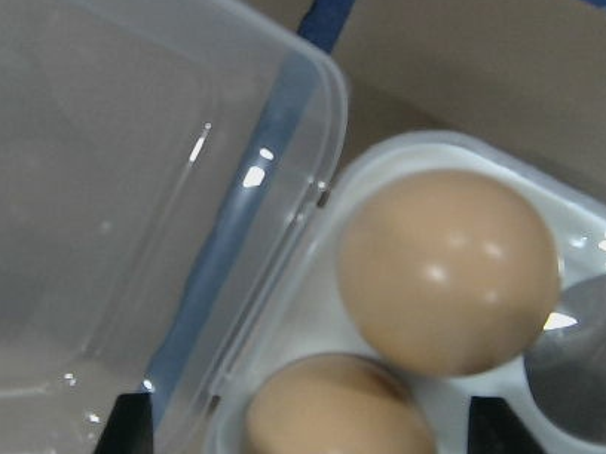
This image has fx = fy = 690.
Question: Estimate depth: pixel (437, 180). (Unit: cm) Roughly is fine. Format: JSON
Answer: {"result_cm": 13}

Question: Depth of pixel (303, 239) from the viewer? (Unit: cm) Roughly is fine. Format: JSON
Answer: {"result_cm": 15}

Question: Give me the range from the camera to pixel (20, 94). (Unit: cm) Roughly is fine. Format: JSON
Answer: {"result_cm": 17}

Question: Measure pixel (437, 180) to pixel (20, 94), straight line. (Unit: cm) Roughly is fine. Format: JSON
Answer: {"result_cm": 11}

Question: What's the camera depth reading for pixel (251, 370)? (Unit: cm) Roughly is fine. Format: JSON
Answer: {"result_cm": 16}

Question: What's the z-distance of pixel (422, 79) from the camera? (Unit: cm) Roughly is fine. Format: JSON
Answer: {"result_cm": 18}

